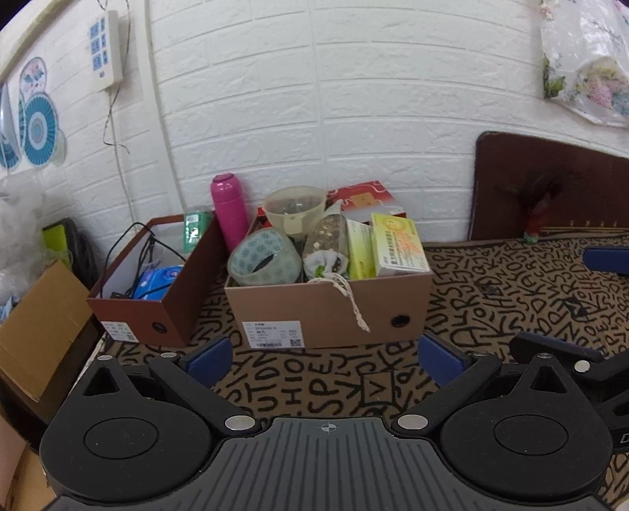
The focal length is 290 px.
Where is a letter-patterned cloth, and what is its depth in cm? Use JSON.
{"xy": [511, 291], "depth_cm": 47.0}
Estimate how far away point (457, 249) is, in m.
0.60
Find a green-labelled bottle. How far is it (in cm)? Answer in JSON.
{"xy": [193, 232], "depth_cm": 54.6}
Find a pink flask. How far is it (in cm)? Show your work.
Position in the image: (229, 210)
Edges: (215, 215), (247, 207)
Size in the image = √((247 − 215)² + (215 − 207)²) = 33 px
Physical size ≈ 6.7 cm
Depth = focal length × physical size ÷ size in the image = 290 × 6.7 ÷ 33 = 58.9 cm
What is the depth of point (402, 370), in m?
0.37
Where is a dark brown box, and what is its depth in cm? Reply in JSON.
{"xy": [157, 307], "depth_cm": 38.4}
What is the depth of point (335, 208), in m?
0.42
